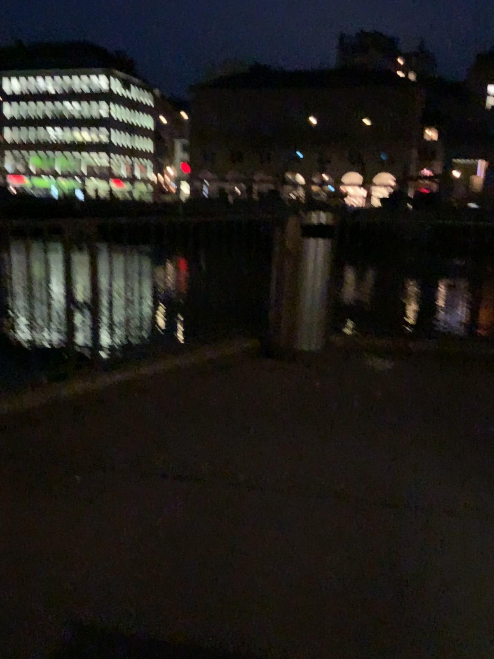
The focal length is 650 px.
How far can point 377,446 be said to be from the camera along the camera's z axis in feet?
11.6

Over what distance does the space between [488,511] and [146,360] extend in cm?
261

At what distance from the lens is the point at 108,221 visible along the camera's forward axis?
13.6 feet

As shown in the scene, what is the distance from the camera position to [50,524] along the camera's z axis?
2616 millimetres

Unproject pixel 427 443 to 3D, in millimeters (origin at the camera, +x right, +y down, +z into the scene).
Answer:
(991, 629, 3629)

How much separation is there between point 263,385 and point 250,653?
270 centimetres

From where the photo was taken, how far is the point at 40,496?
112 inches

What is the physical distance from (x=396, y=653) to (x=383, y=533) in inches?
27.8

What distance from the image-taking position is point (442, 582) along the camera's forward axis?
7.48 ft

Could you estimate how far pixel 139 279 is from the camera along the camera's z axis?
4.45m

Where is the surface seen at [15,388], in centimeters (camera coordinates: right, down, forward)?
(-139, 35, 390)

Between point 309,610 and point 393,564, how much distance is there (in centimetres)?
42

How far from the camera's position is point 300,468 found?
321 centimetres

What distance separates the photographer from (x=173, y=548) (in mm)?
2467

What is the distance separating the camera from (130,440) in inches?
139

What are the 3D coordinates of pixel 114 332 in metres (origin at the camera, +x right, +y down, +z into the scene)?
(-0.88, 0.02, 4.34)

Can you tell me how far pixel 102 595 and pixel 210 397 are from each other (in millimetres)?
2137
